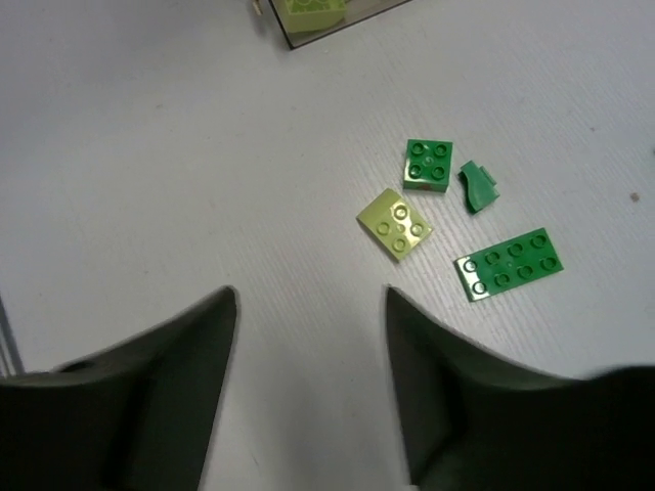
Input: Which side of the square green brick at x=394, y=224, left or right as the camera sees it, would you poke so that it slides closer to the green fragment at x=498, y=268?
Output: Left.
Input: If you're looking at the green fragment at x=498, y=268 in the image and want to look at the square green brick at x=394, y=224 next, which way do you shift your gaze, right or left?
Output: Left.
